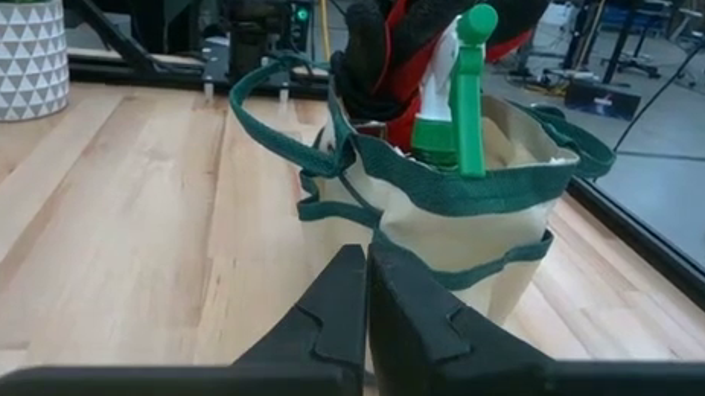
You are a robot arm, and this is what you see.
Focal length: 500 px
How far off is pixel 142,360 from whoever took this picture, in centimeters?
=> Pixel 142,360 sits about 27.8 centimeters away.
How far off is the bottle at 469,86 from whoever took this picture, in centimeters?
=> The bottle at 469,86 sits about 22.4 centimeters away.
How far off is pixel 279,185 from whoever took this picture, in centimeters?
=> Pixel 279,185 sits about 48.7 centimeters away.
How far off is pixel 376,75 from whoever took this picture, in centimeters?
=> Pixel 376,75 sits about 26.0 centimeters away.
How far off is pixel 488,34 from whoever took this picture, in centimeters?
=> Pixel 488,34 sits about 21.4 centimeters away.
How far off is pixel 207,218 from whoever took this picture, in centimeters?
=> Pixel 207,218 sits about 41.5 centimeters away.
